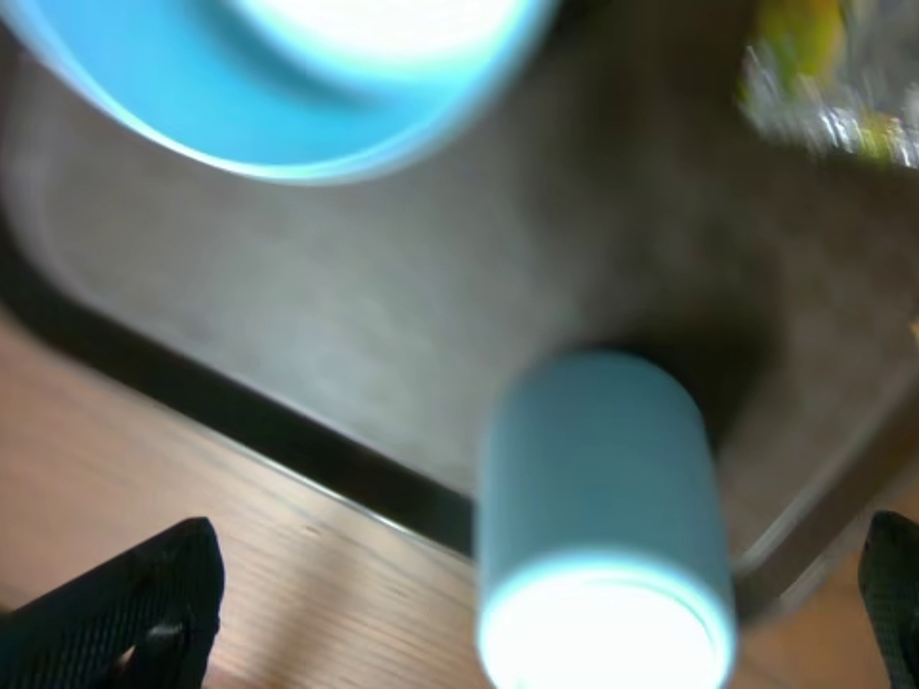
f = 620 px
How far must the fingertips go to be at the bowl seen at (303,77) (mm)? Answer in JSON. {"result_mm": 146}
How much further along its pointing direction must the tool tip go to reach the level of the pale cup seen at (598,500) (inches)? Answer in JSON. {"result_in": 1.7}
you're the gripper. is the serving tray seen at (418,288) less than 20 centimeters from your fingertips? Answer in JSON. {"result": true}
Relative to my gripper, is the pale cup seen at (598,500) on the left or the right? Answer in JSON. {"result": "right"}
